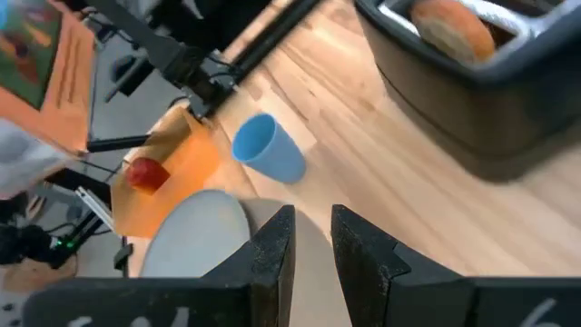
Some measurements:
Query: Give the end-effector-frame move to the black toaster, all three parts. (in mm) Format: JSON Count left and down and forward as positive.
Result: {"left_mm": -147, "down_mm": -19, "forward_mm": 126}
